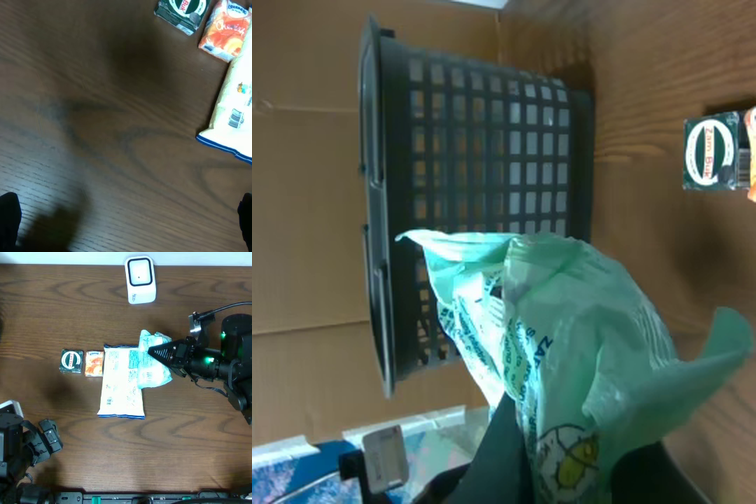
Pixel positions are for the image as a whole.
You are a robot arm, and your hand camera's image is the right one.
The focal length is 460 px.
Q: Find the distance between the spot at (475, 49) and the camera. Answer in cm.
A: 87.6 centimetres
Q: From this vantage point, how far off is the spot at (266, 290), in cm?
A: 82.4 centimetres
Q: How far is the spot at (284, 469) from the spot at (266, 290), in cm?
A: 32.6 centimetres
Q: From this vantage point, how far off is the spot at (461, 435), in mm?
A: 943 millimetres
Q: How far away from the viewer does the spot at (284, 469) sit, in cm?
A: 85.8 centimetres
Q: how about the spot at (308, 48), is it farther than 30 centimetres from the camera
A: Yes
